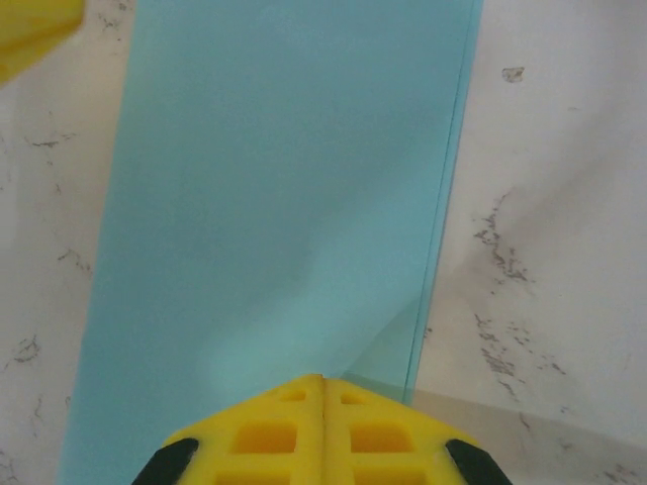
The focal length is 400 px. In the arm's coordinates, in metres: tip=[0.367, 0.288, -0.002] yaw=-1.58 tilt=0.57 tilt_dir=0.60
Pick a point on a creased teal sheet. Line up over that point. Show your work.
Creased teal sheet: pixel (290, 126)
Going straight down, the gripper lands at: (325, 399)
Gap right in the image ≈ -0.006 m
Gap up in the image ≈ 0.063 m
Image right, in the arm's axes = (cos(yaw), sin(yaw)) = (cos(-1.58), sin(-1.58)) = (-0.009, -1.000)
Image up, in the arm's axes = (-sin(yaw), cos(yaw)) = (1.000, -0.009)
Move = gap right × image right + gap up × image up = -0.006 × (-0.009, -1.000) + 0.063 × (1.000, -0.009) = (0.063, 0.005) m
New position = tip + move = (0.367, 0.288) + (0.063, 0.005) = (0.430, 0.293) m
Length of the move = √(0.063² + 0.005²) = 0.063 m
Already lined up (within 0.02 m)? 0.063 ≥ 0.02, so no
